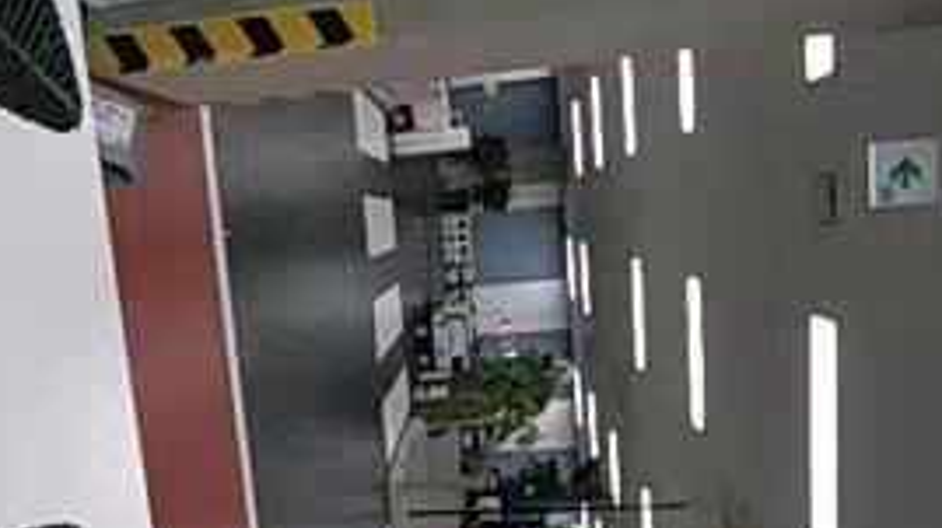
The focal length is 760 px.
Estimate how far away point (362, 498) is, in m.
5.650
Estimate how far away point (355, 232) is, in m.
6.128
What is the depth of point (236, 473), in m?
3.245
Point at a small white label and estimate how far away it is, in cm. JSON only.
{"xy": [908, 180], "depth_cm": 265.0}
